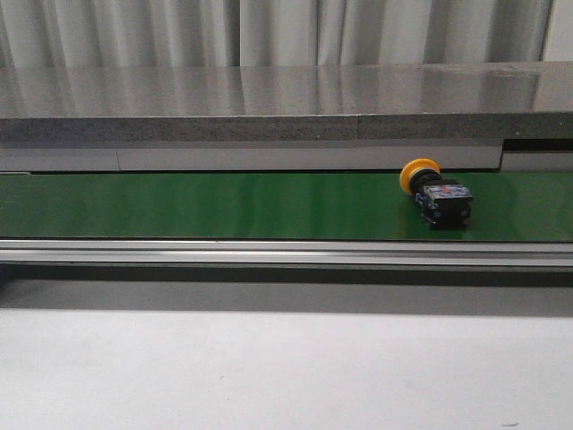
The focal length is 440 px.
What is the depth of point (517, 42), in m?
1.214
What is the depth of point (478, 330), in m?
0.351
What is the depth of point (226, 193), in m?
0.443
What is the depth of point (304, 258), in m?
0.366
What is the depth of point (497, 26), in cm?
123.9
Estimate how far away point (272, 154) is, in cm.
69.1
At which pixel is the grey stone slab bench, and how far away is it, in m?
(40, 104), 1.302 m
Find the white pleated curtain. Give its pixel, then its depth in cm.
(34, 33), 125.8 cm
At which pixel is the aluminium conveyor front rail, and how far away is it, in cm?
(146, 253), 36.9 cm
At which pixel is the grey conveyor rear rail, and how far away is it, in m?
(510, 154), 0.669 m
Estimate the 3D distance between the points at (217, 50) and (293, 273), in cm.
98.9
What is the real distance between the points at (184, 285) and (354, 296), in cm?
15.9
